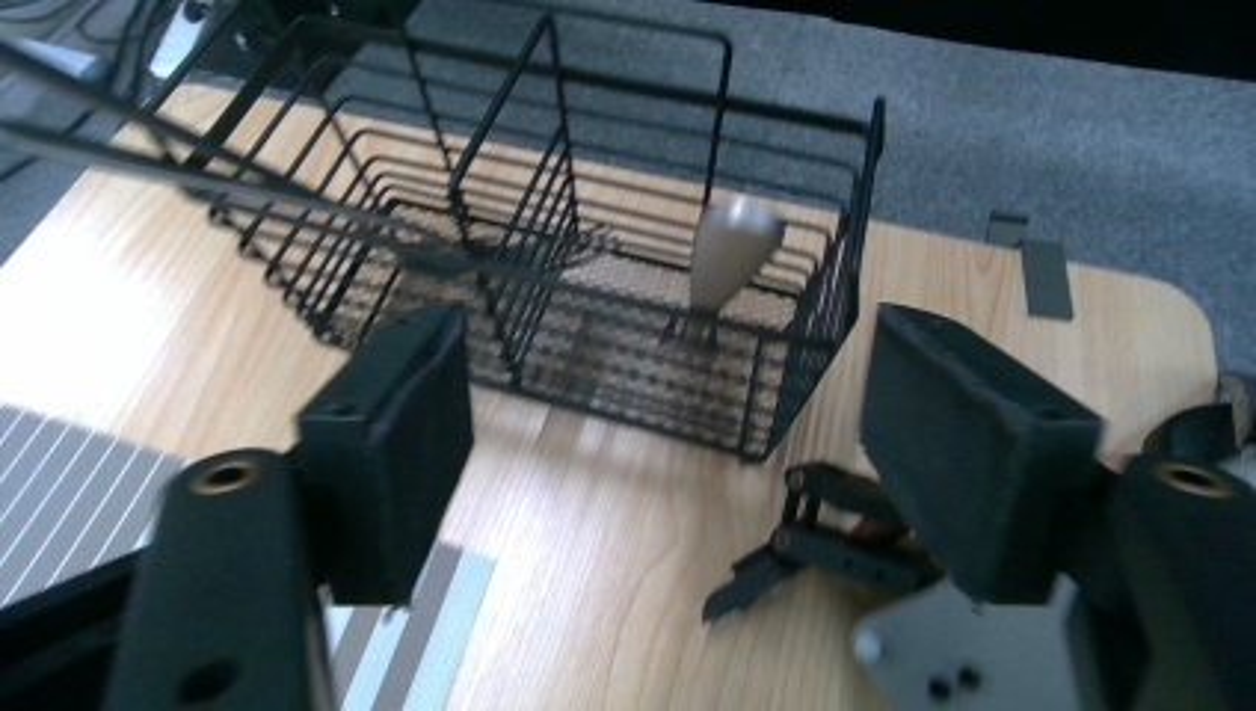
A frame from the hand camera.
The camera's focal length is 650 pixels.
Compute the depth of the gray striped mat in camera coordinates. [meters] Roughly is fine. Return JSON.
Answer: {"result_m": 0.28}
